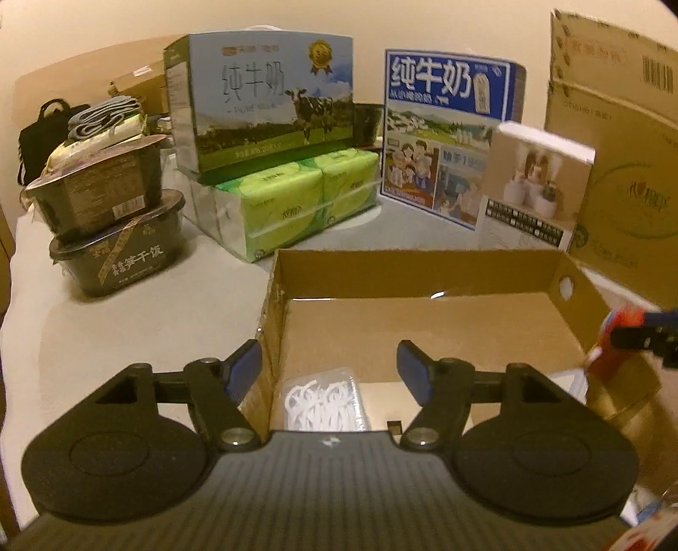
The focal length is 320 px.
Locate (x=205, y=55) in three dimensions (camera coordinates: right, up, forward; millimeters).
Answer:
(-147, 251, 289)

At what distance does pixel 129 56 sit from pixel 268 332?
1.453m

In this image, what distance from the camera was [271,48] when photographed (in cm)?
34.1

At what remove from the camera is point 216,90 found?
32.3 cm

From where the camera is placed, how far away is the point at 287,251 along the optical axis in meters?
0.305

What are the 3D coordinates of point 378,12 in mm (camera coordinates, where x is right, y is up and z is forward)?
(194, 1045, 969)

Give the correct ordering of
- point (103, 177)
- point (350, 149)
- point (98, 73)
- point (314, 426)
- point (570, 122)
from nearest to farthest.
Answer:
point (314, 426), point (103, 177), point (570, 122), point (350, 149), point (98, 73)

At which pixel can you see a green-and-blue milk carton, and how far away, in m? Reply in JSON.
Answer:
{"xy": [271, 98], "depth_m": 0.380}

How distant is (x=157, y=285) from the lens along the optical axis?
14.30 inches

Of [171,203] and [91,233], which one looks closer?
[91,233]

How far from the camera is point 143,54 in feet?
3.188

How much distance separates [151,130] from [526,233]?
1.139m

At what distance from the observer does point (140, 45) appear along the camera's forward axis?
94.7 cm

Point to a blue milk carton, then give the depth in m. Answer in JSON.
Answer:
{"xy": [445, 127], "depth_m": 0.438}

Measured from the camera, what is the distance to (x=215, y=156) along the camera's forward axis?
1.205ft

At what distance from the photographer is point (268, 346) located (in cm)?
22.5

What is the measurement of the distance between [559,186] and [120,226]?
524 mm

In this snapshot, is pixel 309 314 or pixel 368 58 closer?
pixel 309 314
